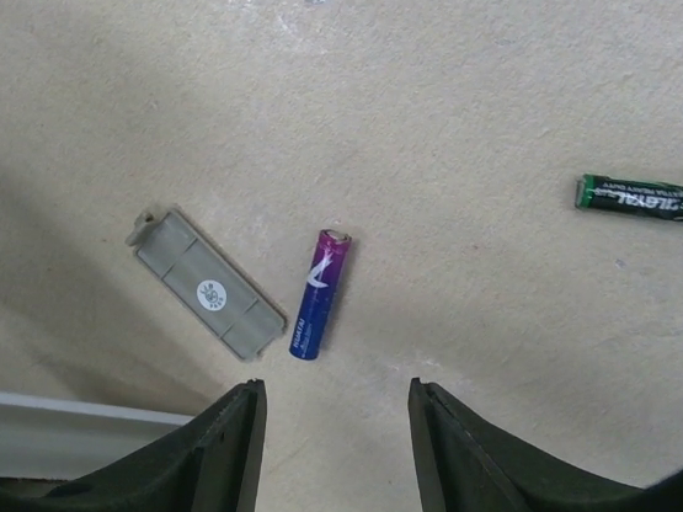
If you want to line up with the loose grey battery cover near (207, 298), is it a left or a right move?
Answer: Left
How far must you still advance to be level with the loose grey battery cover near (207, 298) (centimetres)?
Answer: Roughly 4 centimetres
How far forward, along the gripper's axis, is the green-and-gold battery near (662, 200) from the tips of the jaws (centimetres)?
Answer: Roughly 3 centimetres
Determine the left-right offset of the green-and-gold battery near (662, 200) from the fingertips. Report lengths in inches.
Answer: Right: 3 inches
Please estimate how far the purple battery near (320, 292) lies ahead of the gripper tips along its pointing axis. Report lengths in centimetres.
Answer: Roughly 3 centimetres
